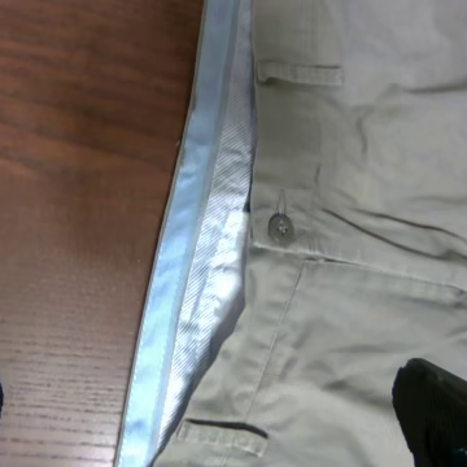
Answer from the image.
Could you tell me how far to the left or right the trousers located at (431, 245) is from the fingers?
14 cm to the right
fingers to the button located at (280, 226) how far
approximately 15 cm
Report the depth value at the trousers located at (431, 245).
approximately 25 cm
